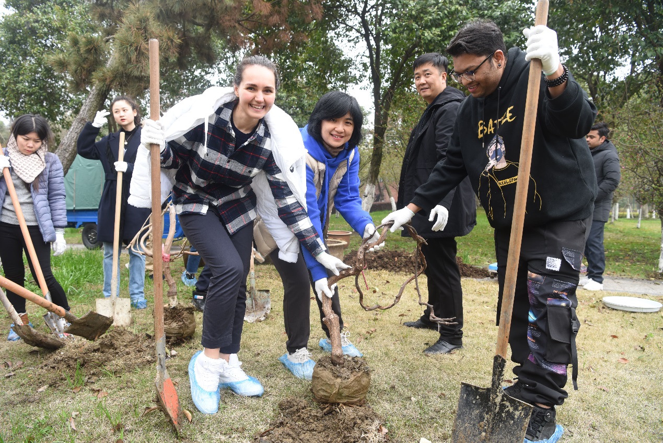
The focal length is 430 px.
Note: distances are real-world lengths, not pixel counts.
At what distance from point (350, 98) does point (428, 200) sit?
30.9 inches

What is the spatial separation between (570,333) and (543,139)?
0.90 m

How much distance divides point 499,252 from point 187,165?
5.92 ft

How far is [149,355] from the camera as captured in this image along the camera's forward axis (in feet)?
9.91

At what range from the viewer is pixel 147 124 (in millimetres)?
2055

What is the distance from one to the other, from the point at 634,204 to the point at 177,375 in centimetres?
5580

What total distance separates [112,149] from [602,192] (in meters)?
5.83

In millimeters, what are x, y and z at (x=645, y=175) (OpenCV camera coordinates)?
(5790, -838, 7895)

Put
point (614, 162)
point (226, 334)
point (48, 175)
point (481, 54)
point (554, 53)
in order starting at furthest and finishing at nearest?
point (614, 162) → point (48, 175) → point (226, 334) → point (481, 54) → point (554, 53)

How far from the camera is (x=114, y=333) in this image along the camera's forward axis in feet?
10.5

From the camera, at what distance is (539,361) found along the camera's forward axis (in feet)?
6.57

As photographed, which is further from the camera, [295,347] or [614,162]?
[614,162]

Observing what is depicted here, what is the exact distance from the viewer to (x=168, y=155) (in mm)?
2248

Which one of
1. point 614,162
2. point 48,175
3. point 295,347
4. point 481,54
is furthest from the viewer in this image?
point 614,162

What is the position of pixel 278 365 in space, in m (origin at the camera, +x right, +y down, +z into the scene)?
(-0.37, 1.01, 3.01)

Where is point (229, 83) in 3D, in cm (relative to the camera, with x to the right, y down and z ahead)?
(-355, -479, 1492)

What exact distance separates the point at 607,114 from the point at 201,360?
9.88 metres

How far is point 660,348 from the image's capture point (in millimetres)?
3447

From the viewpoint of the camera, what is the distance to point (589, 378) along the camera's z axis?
2.91 meters

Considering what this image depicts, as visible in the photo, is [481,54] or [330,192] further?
[330,192]

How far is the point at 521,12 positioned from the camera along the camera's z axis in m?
7.81

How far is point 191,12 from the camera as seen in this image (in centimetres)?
811

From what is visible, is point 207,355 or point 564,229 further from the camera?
point 207,355
